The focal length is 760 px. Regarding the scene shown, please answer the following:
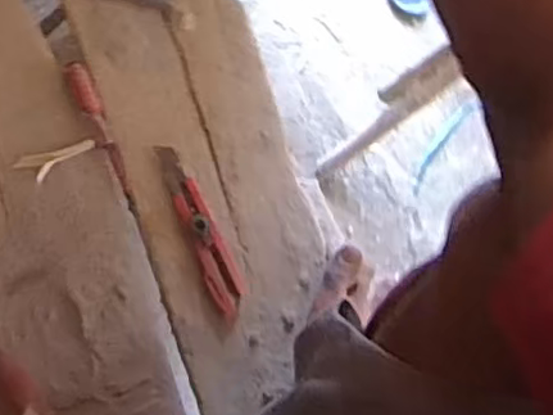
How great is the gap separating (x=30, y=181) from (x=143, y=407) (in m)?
0.238

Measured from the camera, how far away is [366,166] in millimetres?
1982

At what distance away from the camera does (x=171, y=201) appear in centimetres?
73.7

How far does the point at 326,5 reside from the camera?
1.951 m

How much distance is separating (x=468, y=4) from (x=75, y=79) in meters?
0.463

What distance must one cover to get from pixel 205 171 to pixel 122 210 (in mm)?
92

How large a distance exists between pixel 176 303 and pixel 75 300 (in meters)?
0.099

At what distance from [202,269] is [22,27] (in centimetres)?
29.8

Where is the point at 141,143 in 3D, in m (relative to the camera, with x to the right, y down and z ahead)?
(-0.136, -0.064, 0.744)

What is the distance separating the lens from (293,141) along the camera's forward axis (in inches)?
78.14

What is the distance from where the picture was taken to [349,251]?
2.501ft

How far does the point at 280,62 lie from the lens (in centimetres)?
197.7

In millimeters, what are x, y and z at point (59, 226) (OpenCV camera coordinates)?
(-209, 19, 713)

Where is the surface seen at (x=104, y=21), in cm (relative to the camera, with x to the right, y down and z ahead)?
(-17.2, -18.5, 72.8)

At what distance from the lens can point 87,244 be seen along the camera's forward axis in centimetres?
72.2

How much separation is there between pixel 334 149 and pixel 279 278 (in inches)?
47.68

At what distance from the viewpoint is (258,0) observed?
1.971 metres

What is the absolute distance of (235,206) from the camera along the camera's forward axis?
0.761 m
